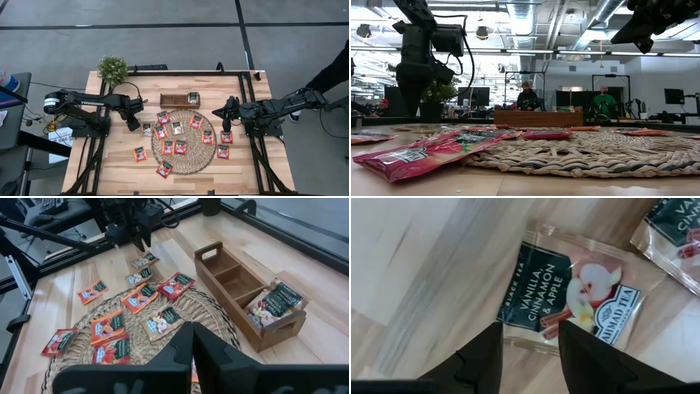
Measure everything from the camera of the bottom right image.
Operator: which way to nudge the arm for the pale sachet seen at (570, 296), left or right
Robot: right
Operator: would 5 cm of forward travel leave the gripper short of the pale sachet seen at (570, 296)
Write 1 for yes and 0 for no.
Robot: 0
